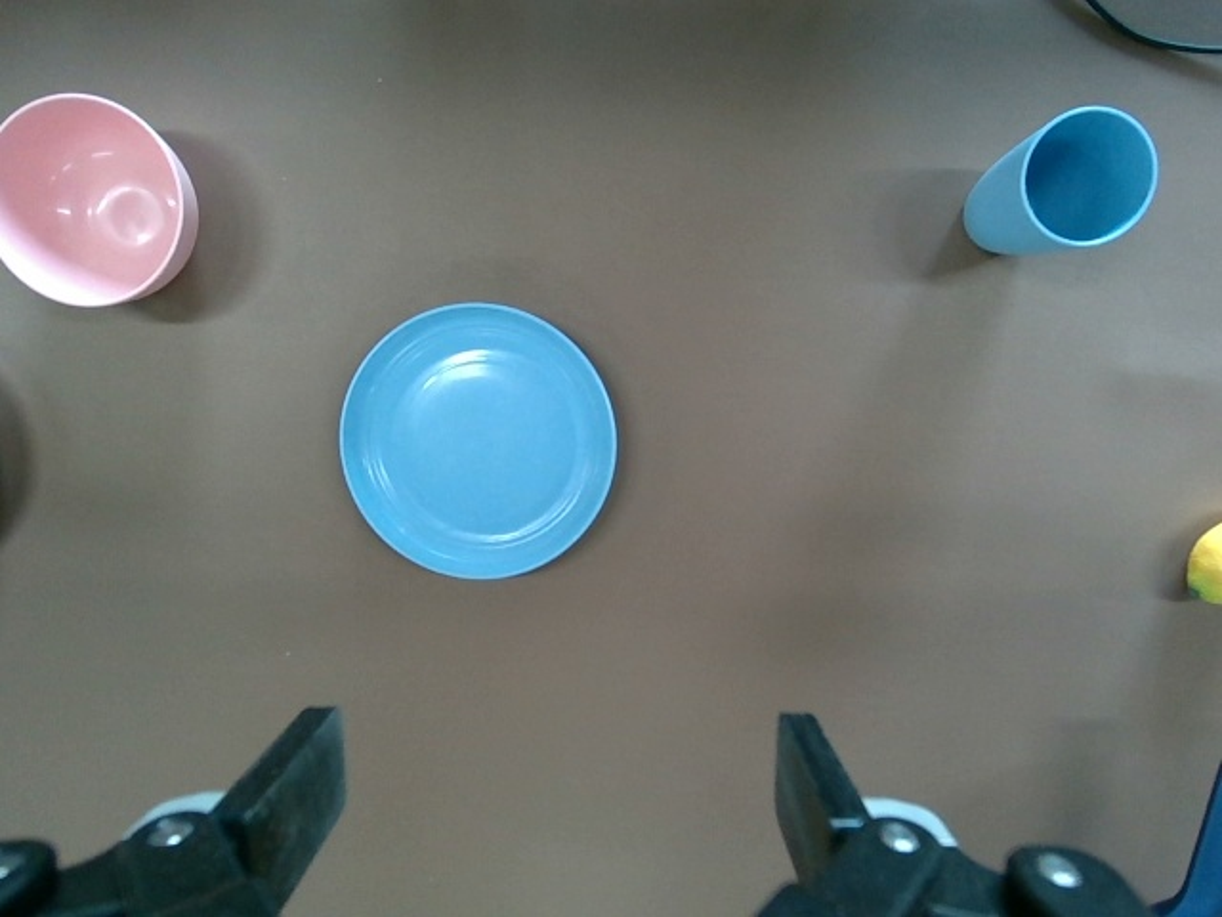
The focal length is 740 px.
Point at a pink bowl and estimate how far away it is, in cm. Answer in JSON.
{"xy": [100, 211], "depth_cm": 52.6}
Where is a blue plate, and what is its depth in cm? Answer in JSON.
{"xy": [478, 425], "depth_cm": 54.8}
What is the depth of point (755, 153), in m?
0.525
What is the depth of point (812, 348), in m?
0.541
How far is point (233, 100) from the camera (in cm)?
52.6
